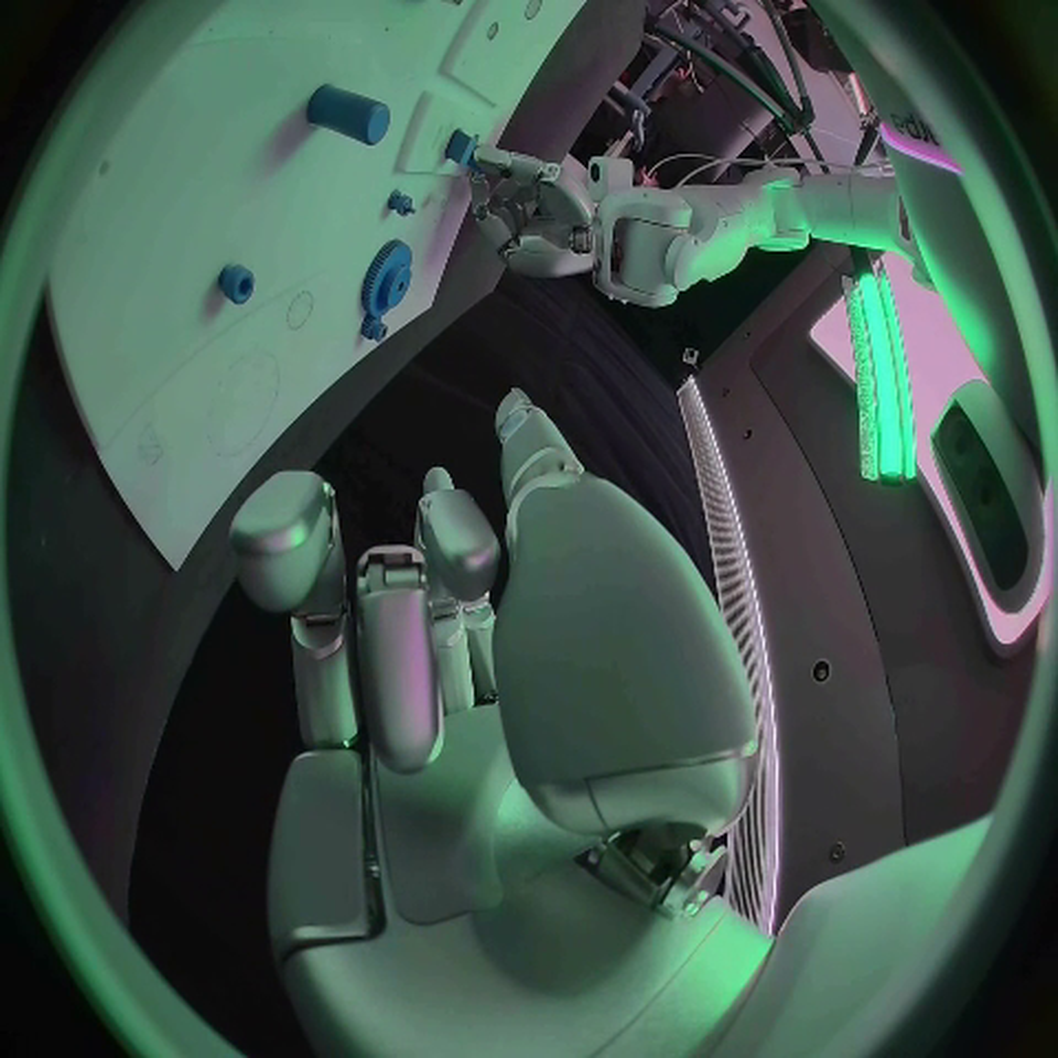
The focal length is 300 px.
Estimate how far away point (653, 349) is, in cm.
276.8
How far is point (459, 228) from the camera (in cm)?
29.6
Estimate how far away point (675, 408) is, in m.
2.583
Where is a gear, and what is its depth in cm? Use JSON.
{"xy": [386, 274], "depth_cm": 20.4}
